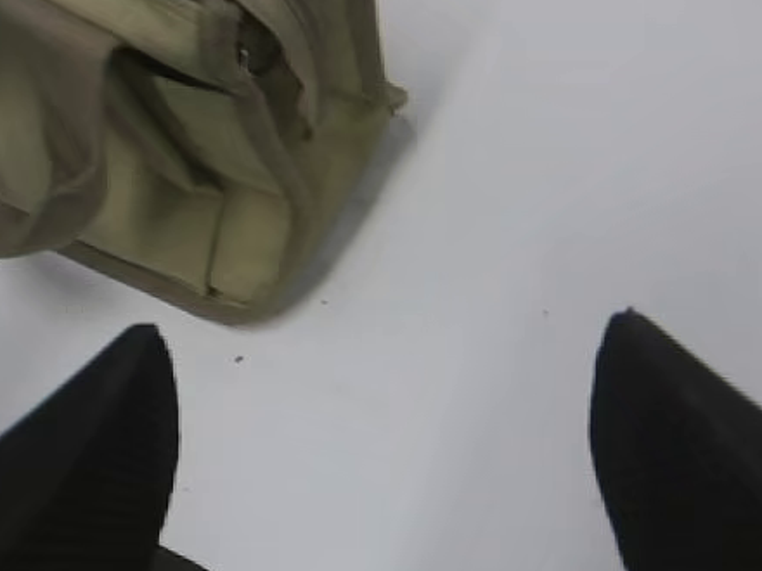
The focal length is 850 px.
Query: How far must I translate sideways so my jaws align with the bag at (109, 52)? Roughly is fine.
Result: Left 8 cm.
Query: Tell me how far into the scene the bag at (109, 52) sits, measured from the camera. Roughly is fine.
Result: Approximately 27 cm.
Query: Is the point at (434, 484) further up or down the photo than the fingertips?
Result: Down.
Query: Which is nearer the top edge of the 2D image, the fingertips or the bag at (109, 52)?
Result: The bag at (109, 52).
